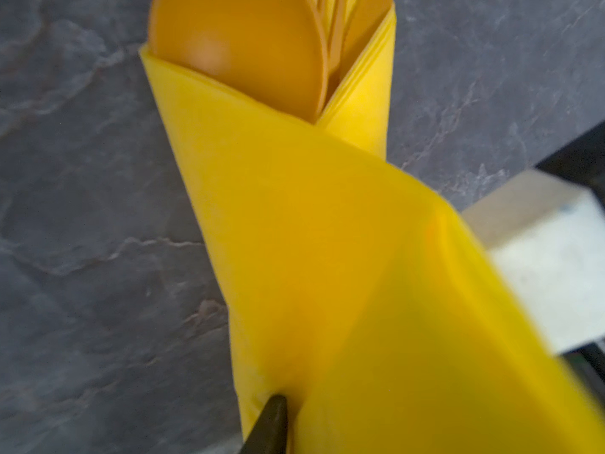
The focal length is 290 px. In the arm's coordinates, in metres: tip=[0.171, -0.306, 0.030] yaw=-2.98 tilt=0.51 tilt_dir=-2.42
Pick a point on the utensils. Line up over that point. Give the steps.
Utensils: at (339, 26)
Where the gripper would land: (294, 382)
Offset right in the image ~ 0.012 m
Offset up in the image ~ 0.112 m
Image right, in the arm's axes = (cos(yaw), sin(yaw)) = (cos(-2.98), sin(-2.98)) = (-0.987, -0.161)
Image up, in the arm's axes = (-sin(yaw), cos(yaw)) = (0.161, -0.987)
Move = offset right * image right + offset up * image up = 0.012 * (-0.987, -0.161) + 0.112 * (0.161, -0.987) = (0.006, -0.112) m
Goal = tip + move = (0.171, -0.306) + (0.006, -0.112) = (0.177, -0.418) m
Length of the move = sqrt(0.006**2 + (-0.112)**2) = 0.112 m
Lined up already (within 0.02 m)? 0.112 >= 0.02, so no
